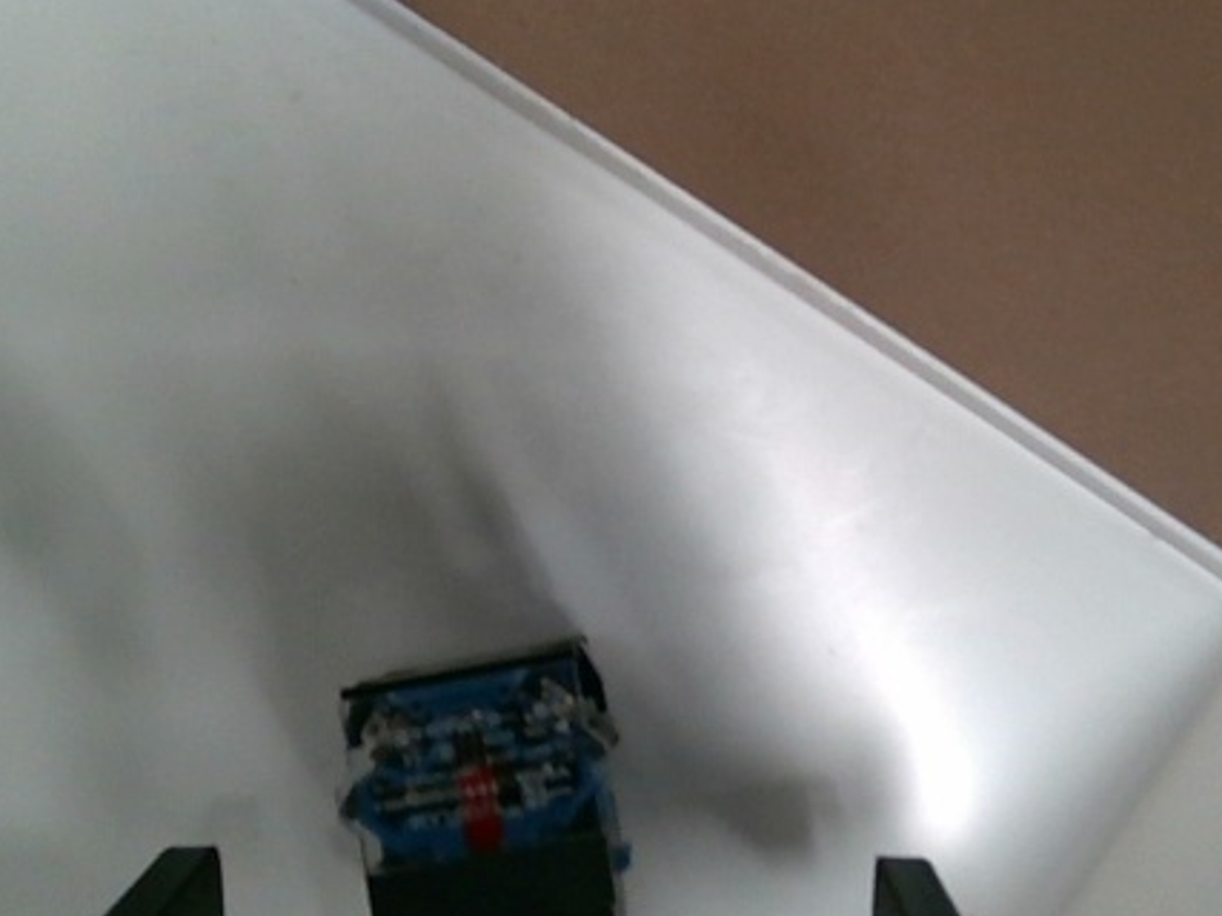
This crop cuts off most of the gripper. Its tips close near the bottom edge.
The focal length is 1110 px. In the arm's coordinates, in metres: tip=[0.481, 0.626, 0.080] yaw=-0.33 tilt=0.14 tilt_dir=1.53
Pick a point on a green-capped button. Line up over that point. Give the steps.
Green-capped button: at (496, 894)
Spot straight below the gripper: (558, 882)
Gap right in the image ≈ -0.007 m
Gap up in the image ≈ 0.005 m
Image right, in the arm's axes = (cos(yaw), sin(yaw)) = (cos(-0.33), sin(-0.33)) = (0.946, -0.324)
Image up, in the arm's axes = (-sin(yaw), cos(yaw)) = (0.324, 0.946)
Move = gap right · image right + gap up · image up = -0.007 · (0.946, -0.324) + 0.005 · (0.324, 0.946) = (-0.005, 0.007) m
Target = tip + move = (0.481, 0.626) + (-0.005, 0.007) = (0.476, 0.633) m
Length of the move = √((-0.005)² + 0.007²) = 0.009 m
Lined up before the move (within 0.02 m)? 0.009 < 0.02, so yes
